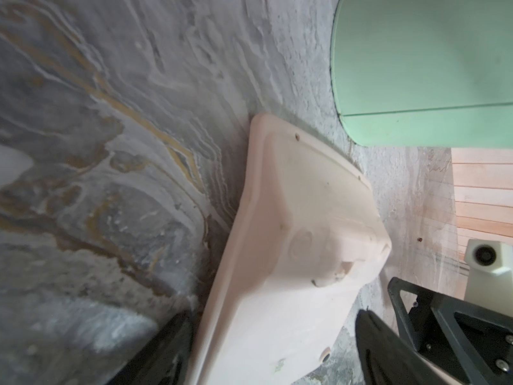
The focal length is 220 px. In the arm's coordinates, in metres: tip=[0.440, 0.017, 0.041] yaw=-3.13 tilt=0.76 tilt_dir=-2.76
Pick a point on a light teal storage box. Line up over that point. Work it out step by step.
Light teal storage box: pixel (449, 72)
Where the gripper would land: (243, 292)
Error right in the picture ≈ 0.068 m
Error up in the picture ≈ 0.098 m
Picture right, in the arm's axes = (cos(yaw), sin(yaw)) = (cos(-3.13), sin(-3.13)) = (-1.000, -0.012)
Picture up, in the arm's axes = (-sin(yaw), cos(yaw)) = (0.012, -1.000)
Move = error right × picture right + error up × picture up = 0.068 × (-1.000, -0.012) + 0.098 × (0.012, -1.000) = (-0.067, -0.099) m
Goal = tip + move = (0.440, 0.017) + (-0.067, -0.099) = (0.373, -0.082) m
Distance to move = √((-0.067)² + (-0.099)²) = 0.120 m
Lined up to begin with (within 0.02 m)? 0.120 ≥ 0.02, so no
